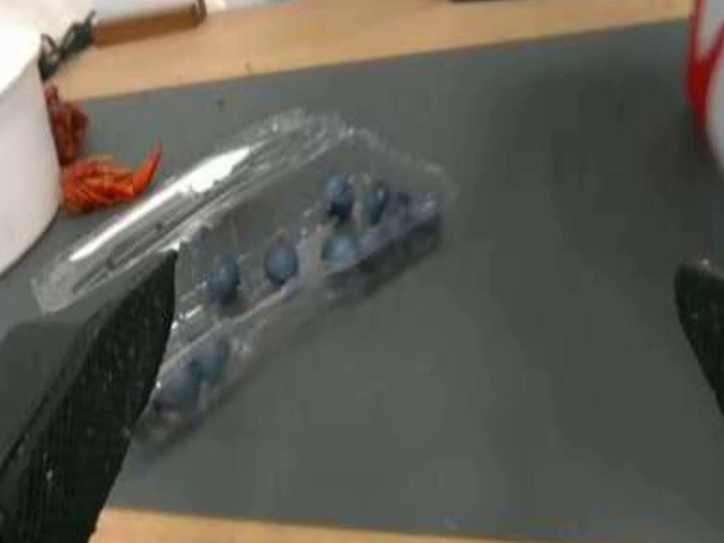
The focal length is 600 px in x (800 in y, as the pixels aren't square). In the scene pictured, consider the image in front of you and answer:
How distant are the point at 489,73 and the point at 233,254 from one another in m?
0.250

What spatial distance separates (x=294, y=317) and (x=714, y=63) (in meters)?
0.235

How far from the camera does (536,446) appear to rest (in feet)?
0.780

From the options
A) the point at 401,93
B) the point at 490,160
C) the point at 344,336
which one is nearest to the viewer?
the point at 344,336

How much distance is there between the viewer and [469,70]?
50.6 centimetres

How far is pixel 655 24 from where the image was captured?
1.622 feet

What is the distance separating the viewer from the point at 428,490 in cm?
23.5

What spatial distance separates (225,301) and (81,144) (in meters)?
0.296

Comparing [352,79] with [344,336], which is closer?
[344,336]

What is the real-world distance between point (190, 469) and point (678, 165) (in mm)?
298

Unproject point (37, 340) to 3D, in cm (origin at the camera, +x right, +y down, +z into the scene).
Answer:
(-4.8, 0.8, 8.9)

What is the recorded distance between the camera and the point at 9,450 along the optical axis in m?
0.072

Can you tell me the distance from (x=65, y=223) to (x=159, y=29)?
397 millimetres

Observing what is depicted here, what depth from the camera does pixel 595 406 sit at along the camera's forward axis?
24.5 centimetres

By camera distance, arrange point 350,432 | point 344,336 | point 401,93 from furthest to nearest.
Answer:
point 401,93 > point 344,336 > point 350,432

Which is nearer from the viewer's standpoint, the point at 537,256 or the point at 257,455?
the point at 257,455

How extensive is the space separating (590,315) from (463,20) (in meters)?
0.373

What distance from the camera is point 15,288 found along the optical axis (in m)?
0.402

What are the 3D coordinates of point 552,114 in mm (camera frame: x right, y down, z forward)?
(135, -84, 422)

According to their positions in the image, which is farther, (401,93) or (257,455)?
(401,93)

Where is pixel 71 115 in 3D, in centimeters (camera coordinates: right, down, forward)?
(-26.3, -10.6, 54.2)

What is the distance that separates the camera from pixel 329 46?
2.019 ft

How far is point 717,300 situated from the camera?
102mm
